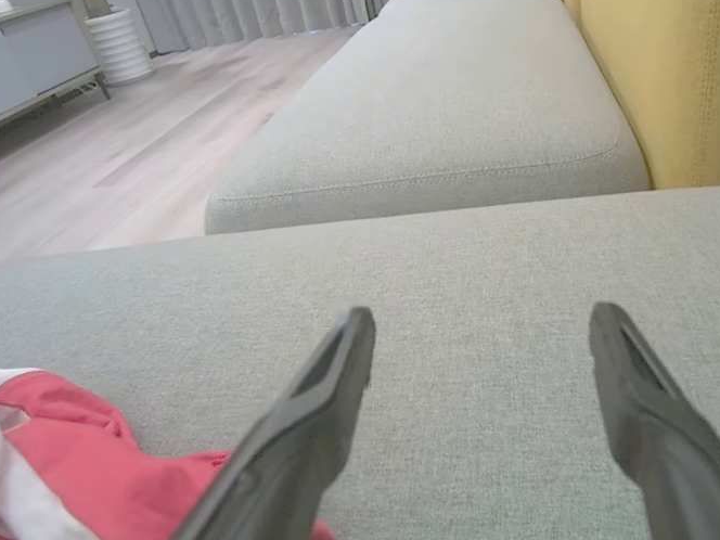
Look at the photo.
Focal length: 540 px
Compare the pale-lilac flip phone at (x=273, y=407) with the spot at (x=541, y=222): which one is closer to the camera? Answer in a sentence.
I can't see the pale-lilac flip phone here.
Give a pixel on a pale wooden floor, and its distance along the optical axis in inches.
(x=85, y=161), 89 in
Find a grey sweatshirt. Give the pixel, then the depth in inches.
I can't answer that: there isn't a grey sweatshirt in the photo.
